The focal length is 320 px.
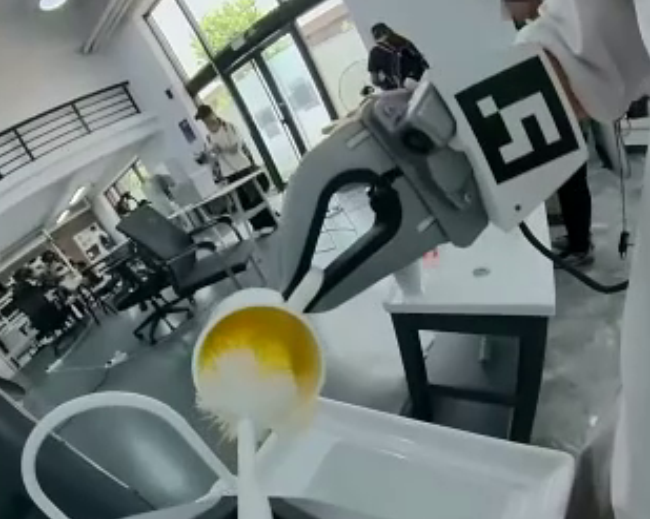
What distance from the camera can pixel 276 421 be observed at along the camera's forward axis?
14.4cm

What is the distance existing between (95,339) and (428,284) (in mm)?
3585

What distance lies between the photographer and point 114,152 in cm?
513.4

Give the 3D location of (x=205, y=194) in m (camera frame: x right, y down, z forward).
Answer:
(-1.147, -0.683, 3.048)

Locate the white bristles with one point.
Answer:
[232,379]

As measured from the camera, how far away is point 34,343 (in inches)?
134.64

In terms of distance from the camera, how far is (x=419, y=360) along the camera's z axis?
910 mm

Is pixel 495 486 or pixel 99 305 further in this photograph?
pixel 99 305

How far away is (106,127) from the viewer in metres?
4.958

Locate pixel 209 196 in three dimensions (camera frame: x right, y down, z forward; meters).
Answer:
(-1.082, -0.644, 2.988)

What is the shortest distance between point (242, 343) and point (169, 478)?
1.436 meters

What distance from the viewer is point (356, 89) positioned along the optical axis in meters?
4.615

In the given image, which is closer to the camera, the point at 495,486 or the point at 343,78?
the point at 495,486

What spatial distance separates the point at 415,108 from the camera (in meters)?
0.172

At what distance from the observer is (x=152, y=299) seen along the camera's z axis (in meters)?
2.436

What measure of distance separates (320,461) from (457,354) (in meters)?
0.735

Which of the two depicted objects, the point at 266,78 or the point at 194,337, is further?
the point at 266,78

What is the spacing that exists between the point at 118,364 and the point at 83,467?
218.4 cm
